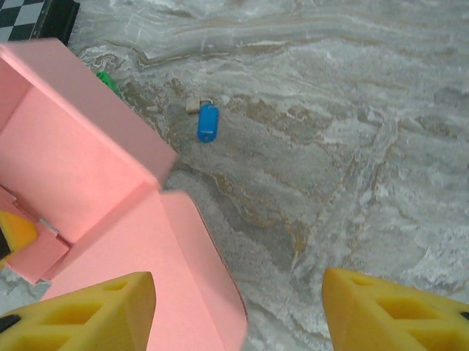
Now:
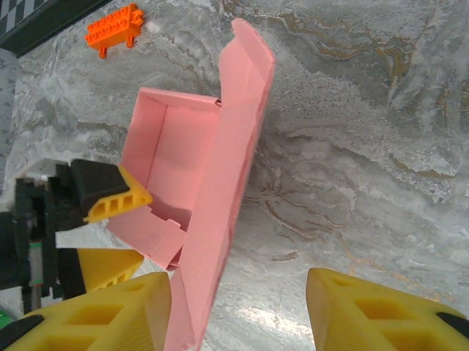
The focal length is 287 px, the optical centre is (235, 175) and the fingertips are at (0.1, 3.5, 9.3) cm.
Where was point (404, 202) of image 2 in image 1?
out of view
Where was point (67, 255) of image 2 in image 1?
out of view
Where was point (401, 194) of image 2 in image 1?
[298, 350]
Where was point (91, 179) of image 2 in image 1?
out of view
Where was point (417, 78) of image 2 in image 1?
[311, 256]
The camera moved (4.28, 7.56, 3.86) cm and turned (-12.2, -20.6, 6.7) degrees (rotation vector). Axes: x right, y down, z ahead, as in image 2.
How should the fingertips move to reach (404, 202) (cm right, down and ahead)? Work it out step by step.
Same point in image 1: out of view, so can't triangulate
Depth ≈ 19.5 cm
Right of the camera = (x - centre x) × depth / focal length = (404 - 235) × 19.5 / 287 = 11.5 cm
Down from the camera = (y - centre y) × depth / focal length = (202 - 175) × 19.5 / 287 = 1.8 cm
From the fingertips = (right, down, depth) - fingertips = (11.5, 1.8, 19.5) - (0.1, 3.5, 9.3) = (11.4, -1.7, 10.2) cm
Between the fingers? no
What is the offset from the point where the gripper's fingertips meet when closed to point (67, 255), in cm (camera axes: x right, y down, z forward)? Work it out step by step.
Same point in image 1: out of view, so can't triangulate
Depth ≈ 26.4 cm
Right of the camera ≈ -15.6 cm
Down from the camera ≈ 7.4 cm
From the fingertips = (right, down, depth) - fingertips = (-15.6, 7.4, 26.4) - (0.1, 3.5, 9.3) = (-15.7, 3.9, 17.1) cm
Between the fingers? no
